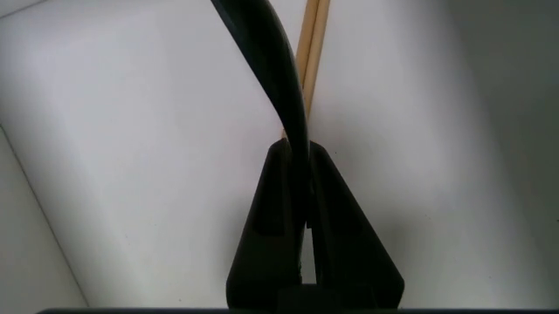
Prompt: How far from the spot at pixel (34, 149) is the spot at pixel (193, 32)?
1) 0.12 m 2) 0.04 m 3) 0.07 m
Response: 1) 0.12 m

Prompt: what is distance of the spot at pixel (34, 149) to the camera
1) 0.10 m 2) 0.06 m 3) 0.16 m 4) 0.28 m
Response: 3) 0.16 m

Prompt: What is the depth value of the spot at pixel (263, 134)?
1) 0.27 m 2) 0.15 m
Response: 2) 0.15 m

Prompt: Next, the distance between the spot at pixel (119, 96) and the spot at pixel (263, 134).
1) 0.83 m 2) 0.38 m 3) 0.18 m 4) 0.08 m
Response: 4) 0.08 m

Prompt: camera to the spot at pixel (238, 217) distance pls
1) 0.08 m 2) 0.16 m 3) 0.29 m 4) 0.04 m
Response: 2) 0.16 m

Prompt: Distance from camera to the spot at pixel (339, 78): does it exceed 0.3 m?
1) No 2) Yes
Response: 1) No

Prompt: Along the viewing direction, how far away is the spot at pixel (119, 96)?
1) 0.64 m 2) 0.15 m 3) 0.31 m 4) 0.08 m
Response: 2) 0.15 m

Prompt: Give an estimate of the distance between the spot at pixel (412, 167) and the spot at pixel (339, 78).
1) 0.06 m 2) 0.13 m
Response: 1) 0.06 m

